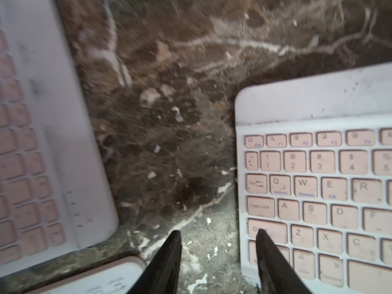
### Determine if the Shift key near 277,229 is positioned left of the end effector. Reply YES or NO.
NO

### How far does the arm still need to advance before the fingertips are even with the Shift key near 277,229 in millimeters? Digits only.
16

